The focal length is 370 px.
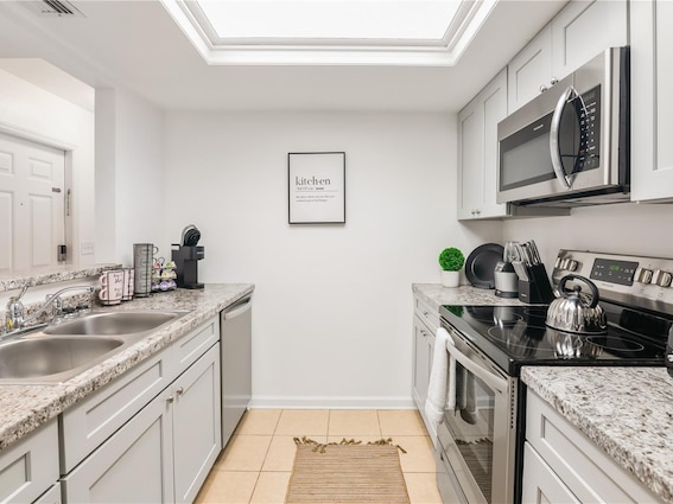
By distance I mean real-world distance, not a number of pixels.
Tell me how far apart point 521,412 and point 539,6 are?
151cm

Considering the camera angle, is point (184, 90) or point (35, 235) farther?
point (35, 235)

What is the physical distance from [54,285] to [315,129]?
6.11ft

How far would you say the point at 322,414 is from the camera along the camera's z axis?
2711mm

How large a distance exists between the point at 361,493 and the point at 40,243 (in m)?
3.13

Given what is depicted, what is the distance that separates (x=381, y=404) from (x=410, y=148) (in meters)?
1.93

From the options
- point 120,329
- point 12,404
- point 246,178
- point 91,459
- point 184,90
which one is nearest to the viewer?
point 12,404

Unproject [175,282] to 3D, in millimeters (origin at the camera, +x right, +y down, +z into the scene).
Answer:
(-1092, 208, 2533)

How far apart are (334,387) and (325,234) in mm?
1157

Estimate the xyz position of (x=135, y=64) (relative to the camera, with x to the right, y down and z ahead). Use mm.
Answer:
(-1068, -1000, 1995)

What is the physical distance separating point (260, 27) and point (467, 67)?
110cm

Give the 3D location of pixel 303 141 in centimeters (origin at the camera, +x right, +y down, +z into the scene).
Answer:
(-24, -82, 276)

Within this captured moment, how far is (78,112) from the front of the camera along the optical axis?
137 inches

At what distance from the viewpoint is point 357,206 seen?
2768 mm

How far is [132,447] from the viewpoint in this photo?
1.22 m

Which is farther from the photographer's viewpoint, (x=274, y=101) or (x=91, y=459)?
(x=274, y=101)

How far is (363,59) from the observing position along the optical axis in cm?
197

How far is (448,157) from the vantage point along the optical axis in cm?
276

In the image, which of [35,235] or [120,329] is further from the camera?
[35,235]

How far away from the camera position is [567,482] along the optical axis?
841 millimetres

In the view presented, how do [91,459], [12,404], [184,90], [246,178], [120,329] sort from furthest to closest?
[246,178] > [184,90] > [120,329] > [91,459] > [12,404]

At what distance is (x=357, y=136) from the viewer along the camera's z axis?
9.03 ft

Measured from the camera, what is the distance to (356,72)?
2.07 meters
